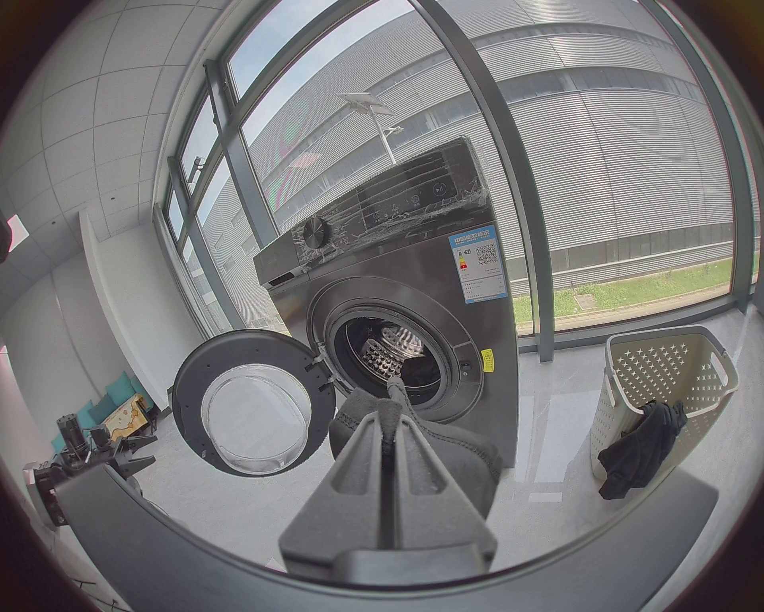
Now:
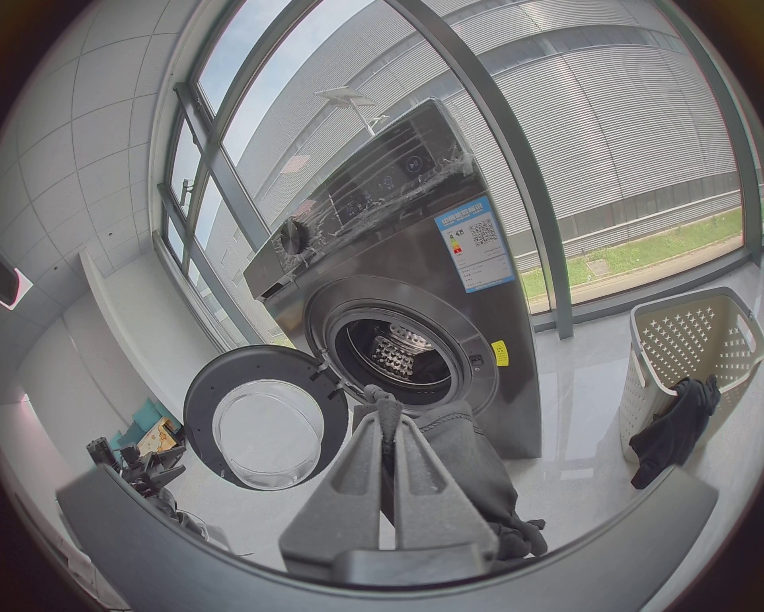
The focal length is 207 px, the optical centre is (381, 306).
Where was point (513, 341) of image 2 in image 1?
[500, 351]
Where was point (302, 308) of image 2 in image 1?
[305, 300]
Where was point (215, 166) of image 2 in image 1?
[230, 149]
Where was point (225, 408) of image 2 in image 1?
[217, 387]
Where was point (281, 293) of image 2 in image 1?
[290, 283]
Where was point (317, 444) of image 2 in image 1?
[305, 432]
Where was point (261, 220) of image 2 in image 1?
[267, 210]
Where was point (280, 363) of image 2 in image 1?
[279, 350]
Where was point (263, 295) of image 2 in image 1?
[270, 283]
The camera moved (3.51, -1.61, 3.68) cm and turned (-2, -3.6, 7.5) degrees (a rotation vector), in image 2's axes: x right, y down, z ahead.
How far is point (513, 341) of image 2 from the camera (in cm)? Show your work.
In image 1: (500, 351)
Lens distortion: too large to triangulate
Depth ≈ 28.1 cm
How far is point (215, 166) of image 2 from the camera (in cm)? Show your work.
In image 1: (230, 149)
Lens distortion: too large to triangulate
Depth ≈ 105.0 cm
